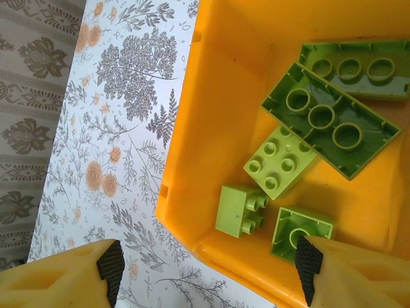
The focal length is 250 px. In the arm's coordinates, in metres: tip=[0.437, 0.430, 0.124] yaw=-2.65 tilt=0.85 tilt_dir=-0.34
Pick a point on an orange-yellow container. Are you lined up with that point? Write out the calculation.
Orange-yellow container: at (191, 160)
Going straight down, the gripper lands at: (284, 224)
Offset right in the picture ≈ -0.038 m
Offset up in the picture ≈ 0.040 m
Picture right, in the arm's axes = (cos(yaw), sin(yaw)) = (cos(-2.65), sin(-2.65)) = (-0.882, -0.472)
Picture up, in the arm's axes = (-sin(yaw), cos(yaw)) = (0.472, -0.882)
Move = offset right · picture right + offset up · picture up = -0.038 · (-0.882, -0.472) + 0.040 · (0.472, -0.882) = (0.052, -0.017) m
New position = tip + move = (0.437, 0.430) + (0.052, -0.017) = (0.489, 0.413) m
Distance to move = √(0.052² + (-0.017)²) = 0.055 m
Lined up (within 0.02 m)? 0.055 ≥ 0.02, so no
